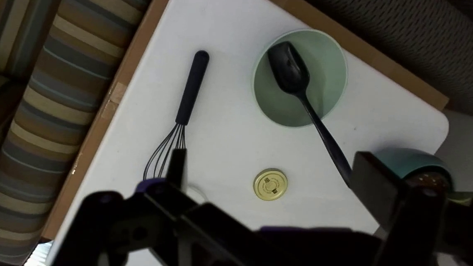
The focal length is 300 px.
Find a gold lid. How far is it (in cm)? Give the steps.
Position in the image: (270, 186)
Edges: (258, 196), (282, 173)
Size in the image = √((282 - 258)² + (196 - 173)²) = 33 px
Real size ≈ 6.4 cm
Distance = focal length · real size / size in the image = 300 · 6.4 / 33 = 58.2 cm
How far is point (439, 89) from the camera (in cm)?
69.0
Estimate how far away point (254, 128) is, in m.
0.545
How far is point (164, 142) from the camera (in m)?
0.524
